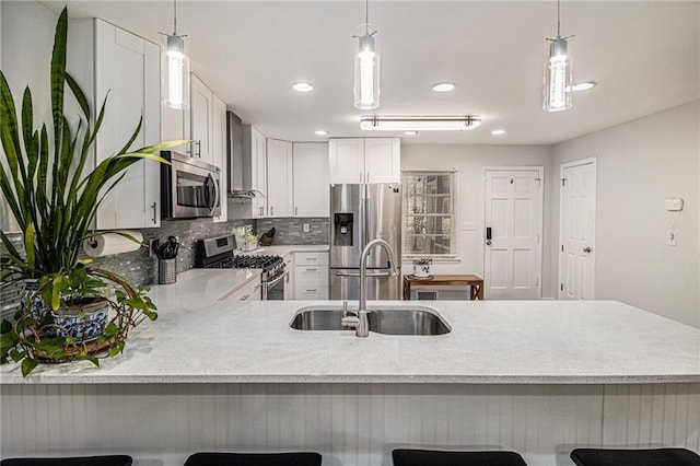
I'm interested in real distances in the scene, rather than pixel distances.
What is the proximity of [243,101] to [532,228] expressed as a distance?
4.44 m

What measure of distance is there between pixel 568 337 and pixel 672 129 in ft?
10.9

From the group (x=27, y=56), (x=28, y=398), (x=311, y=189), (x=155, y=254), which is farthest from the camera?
(x=311, y=189)

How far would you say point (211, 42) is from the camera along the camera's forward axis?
2342 mm

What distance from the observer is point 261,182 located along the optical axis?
4.96 metres

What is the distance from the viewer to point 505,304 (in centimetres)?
213

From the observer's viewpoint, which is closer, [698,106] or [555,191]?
[698,106]

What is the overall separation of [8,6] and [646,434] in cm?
303

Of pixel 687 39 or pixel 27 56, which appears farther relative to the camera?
pixel 687 39

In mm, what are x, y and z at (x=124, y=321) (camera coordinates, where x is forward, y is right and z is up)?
(1659, -878, -342)

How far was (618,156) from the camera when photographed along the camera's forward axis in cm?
457

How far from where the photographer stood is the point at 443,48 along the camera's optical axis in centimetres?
244

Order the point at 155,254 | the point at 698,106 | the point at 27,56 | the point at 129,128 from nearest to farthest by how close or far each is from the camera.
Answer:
the point at 27,56 → the point at 129,128 → the point at 155,254 → the point at 698,106

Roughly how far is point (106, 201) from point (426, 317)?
1.68m

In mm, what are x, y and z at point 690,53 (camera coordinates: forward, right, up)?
(2533, 2023, 1068)

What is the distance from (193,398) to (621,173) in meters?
4.73

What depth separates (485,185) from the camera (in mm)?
6020

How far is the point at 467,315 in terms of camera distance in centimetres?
194

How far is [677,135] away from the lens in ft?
12.4

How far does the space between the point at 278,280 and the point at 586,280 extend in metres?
3.72

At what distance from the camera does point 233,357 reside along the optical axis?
4.53ft

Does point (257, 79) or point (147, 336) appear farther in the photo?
point (257, 79)

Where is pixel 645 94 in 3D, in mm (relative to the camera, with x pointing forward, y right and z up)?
(3385, 2347, 1098)
